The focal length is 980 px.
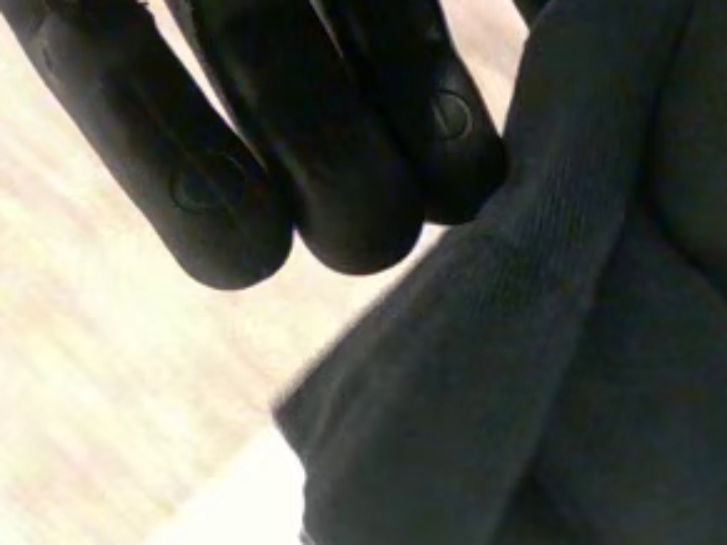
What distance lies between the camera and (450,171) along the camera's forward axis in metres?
0.13

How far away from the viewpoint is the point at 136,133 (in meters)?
0.12

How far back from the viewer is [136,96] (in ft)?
0.40

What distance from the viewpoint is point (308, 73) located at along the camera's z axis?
0.13 m

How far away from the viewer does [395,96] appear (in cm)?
13.1

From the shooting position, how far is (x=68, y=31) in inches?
4.91

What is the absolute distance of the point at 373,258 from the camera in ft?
0.43
